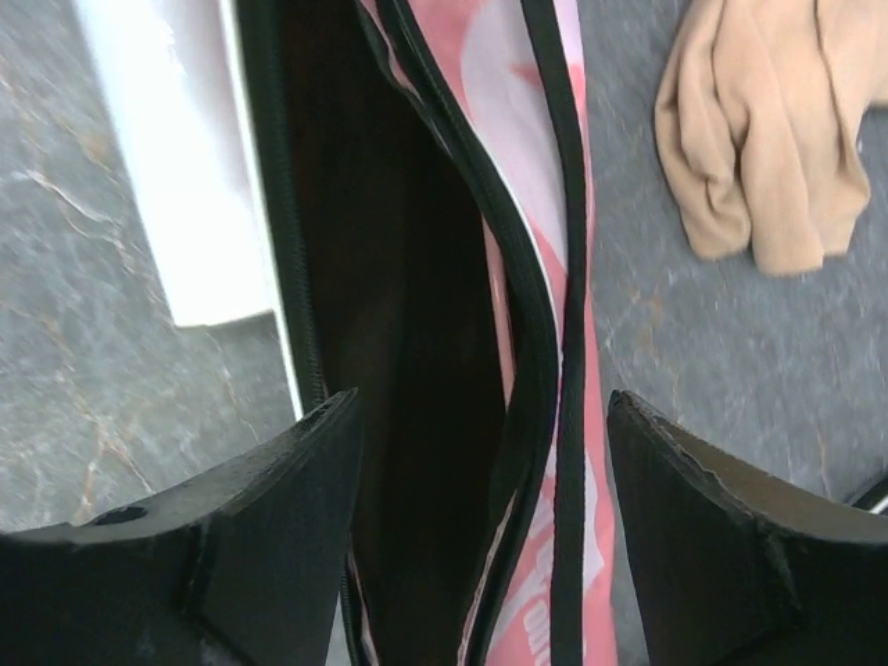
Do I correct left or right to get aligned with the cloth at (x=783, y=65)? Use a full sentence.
The side of the gripper that the cloth at (x=783, y=65) is on is the right.
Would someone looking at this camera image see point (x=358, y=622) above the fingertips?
No.
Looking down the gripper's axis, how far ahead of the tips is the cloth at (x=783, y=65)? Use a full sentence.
Looking down the gripper's axis, the fingertips are behind the cloth at (x=783, y=65) by 9.3 inches.
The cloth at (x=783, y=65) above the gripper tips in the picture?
Yes.
